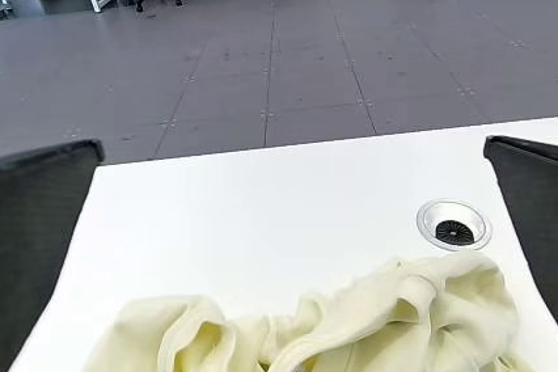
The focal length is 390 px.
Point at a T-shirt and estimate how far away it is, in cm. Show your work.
Location: (324, 362)
Edge pixels: (96, 345), (510, 345)
Size in the image = 510 - 96 = 414 px
Actual size: about 29.4 cm
Depth = focal length * actual size / size in the image = 390 * 29.4 / 414 = 27.7 cm
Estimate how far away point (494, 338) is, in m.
0.271
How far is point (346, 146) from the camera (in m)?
0.487
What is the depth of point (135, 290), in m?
0.339
